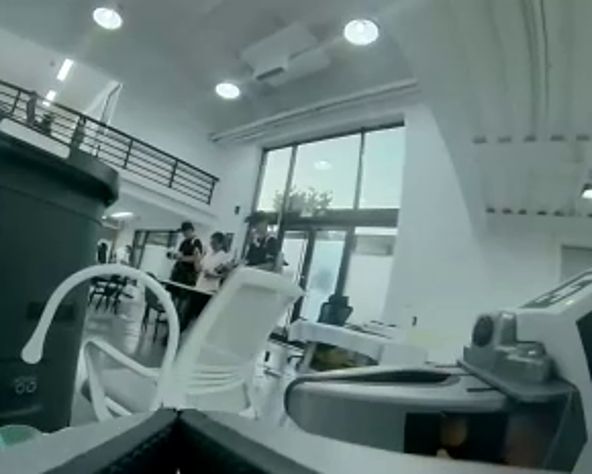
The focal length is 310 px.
Looking at the spot at 19,111 and the spot at 192,201, the one further back is the spot at 192,201.
Looking at the spot at 386,354 and the spot at 243,111, the one further back is the spot at 243,111.
Looking at the spot at 268,170 and the spot at 84,82, the one further back is the spot at 268,170.
